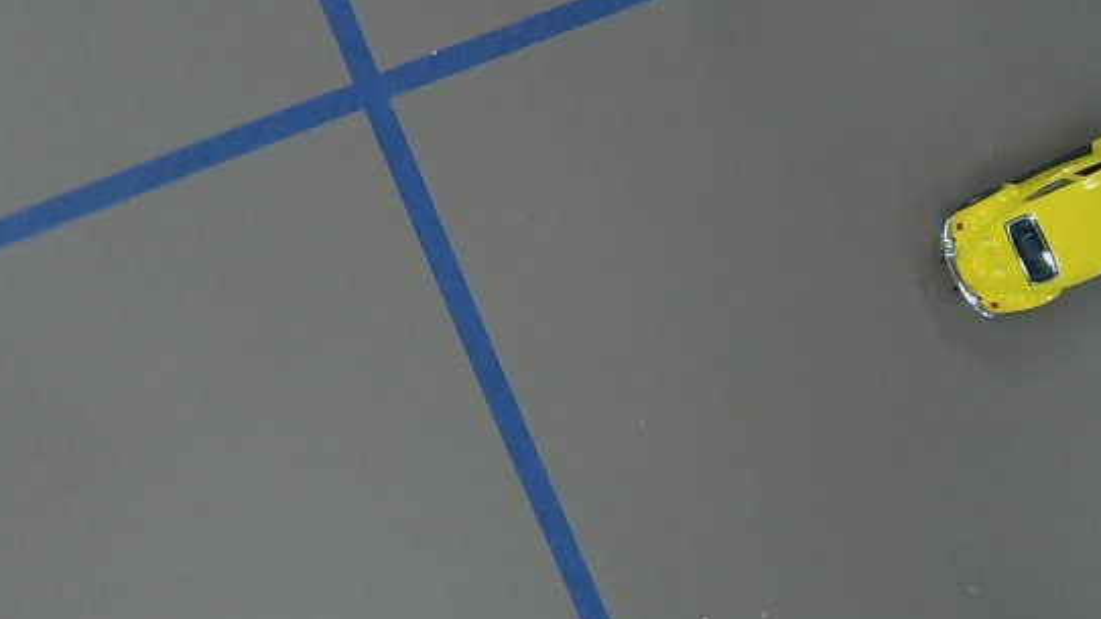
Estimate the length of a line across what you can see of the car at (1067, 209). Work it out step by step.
Actual span ≈ 4.7 cm
Edge pixels: (1046, 164), (1098, 272)
Span in pixels = √((1098 - 1046)² + (272 - 164)²) = 120 px
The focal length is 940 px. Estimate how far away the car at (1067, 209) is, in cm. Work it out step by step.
Depth = focal length · actual span / span in pixels = 940 · 4.7 / 120 = 36.8 cm
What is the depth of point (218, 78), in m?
0.34
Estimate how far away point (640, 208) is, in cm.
36.1
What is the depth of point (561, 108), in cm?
35.8
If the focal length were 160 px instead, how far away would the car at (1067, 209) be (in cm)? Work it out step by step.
Depth = focal length · actual span / span in pixels = 160 · 4.7 / 120 = 6.3 cm
